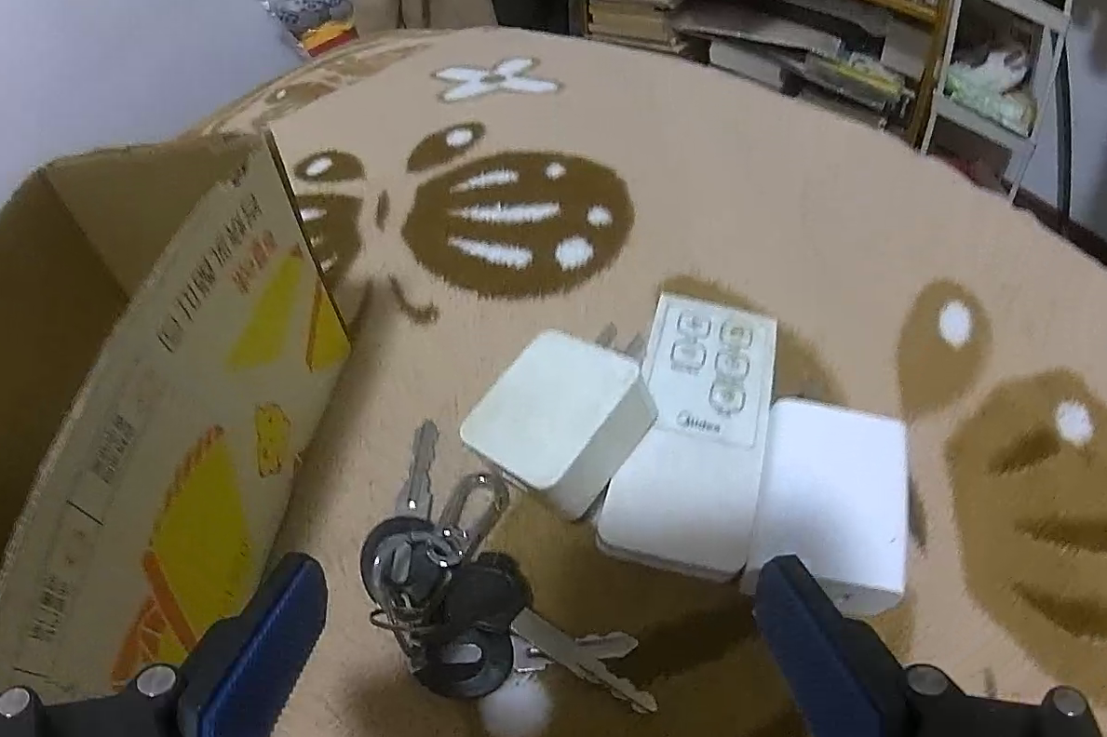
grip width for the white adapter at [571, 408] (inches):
1.9
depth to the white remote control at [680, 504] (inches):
6.8
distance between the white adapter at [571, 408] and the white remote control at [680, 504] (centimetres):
4.6
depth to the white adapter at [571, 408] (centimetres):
17.2
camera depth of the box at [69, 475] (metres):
0.094
